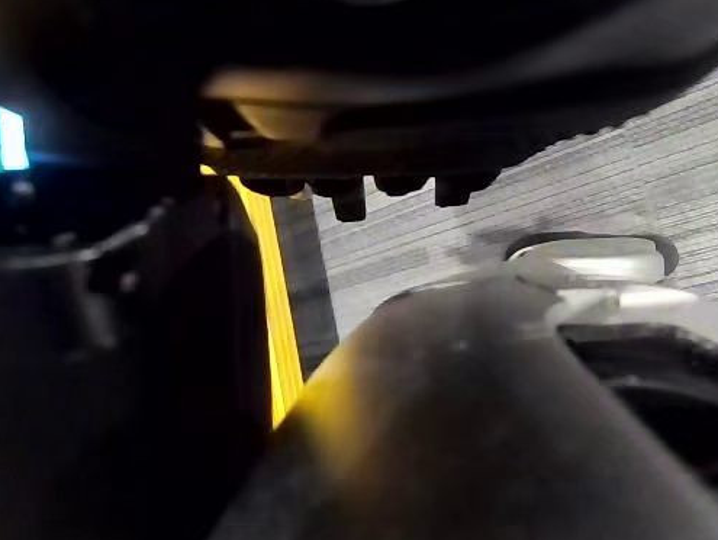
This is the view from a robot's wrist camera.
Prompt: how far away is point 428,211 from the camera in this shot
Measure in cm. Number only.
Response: 73.2

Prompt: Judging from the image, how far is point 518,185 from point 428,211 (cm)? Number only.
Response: 14.0

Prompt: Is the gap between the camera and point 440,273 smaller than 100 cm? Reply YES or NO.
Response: YES

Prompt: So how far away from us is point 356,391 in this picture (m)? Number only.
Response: 0.069

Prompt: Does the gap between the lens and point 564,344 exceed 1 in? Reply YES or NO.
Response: YES

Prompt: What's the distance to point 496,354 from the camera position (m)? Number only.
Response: 0.075

